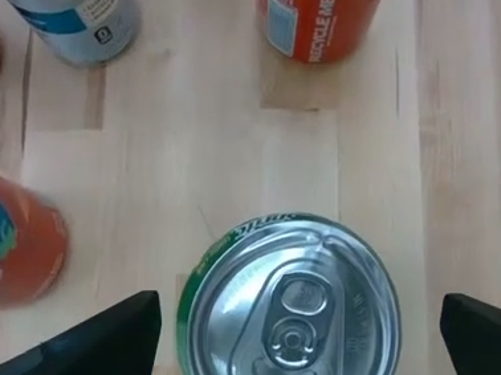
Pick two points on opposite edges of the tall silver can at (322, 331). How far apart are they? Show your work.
True span ≈ 5.6 cm
Endpoints: (178, 331), (400, 331)
Span in pixels = 400 - 178 = 222 px
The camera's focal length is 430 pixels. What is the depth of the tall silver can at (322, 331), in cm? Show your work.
Distance from the camera = focal length × true span / span in pixels = 430 × 5.6 / 222 = 10.8 cm
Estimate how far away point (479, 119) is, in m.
0.241
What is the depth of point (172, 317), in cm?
22.8
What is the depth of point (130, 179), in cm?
23.6
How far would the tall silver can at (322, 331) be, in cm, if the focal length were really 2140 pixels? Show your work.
Distance from the camera = focal length × true span / span in pixels = 2140 × 5.6 / 222 = 54.0 cm
